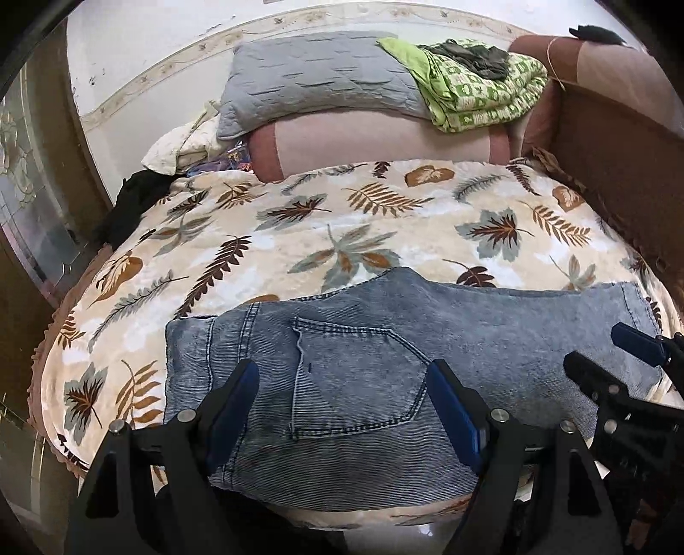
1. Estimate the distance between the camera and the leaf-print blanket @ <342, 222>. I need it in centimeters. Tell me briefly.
Somewhere near 44.5 cm.
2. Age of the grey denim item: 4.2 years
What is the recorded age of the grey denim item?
The recorded age of the grey denim item is 4.2 years.
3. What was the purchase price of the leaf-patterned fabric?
The photo cannot show this.
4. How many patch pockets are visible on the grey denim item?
One patch pocket.
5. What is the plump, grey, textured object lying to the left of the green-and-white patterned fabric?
It is a pillow.
